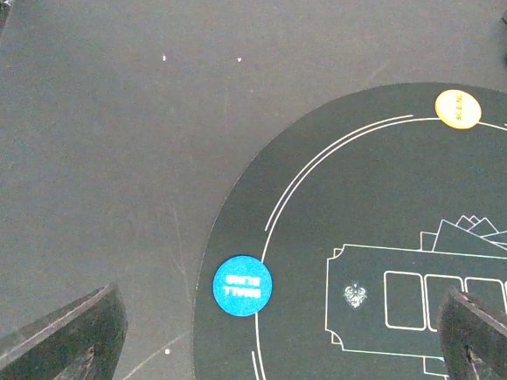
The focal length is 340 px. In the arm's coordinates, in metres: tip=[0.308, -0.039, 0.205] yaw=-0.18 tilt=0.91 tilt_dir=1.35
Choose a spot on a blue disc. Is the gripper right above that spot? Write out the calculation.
Blue disc: at (241, 279)
Spot straight below the gripper: (271, 341)
Gap right in the image ≈ -0.026 m
Gap up in the image ≈ 0.047 m
Image right, in the arm's axes = (cos(yaw), sin(yaw)) = (cos(-0.18), sin(-0.18)) = (0.984, -0.179)
Image up, in the arm's axes = (-sin(yaw), cos(yaw)) = (0.179, 0.984)
Move = gap right * image right + gap up * image up = -0.026 * (0.984, -0.179) + 0.047 * (0.179, 0.984) = (-0.017, 0.051) m
New position = tip + move = (0.308, -0.039) + (-0.017, 0.051) = (0.291, 0.012) m
Distance to move = sqrt((-0.017)^2 + 0.051^2) = 0.054 m
Lined up (within 0.02 m)? 0.054 >= 0.02, so no
